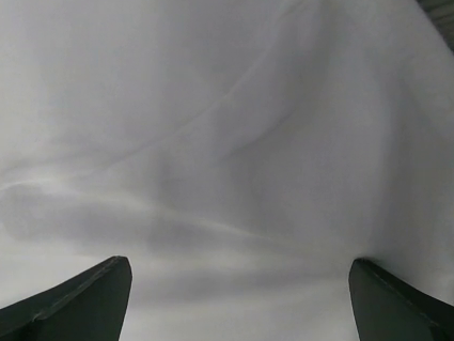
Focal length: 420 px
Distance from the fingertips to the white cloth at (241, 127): 4.9 cm.
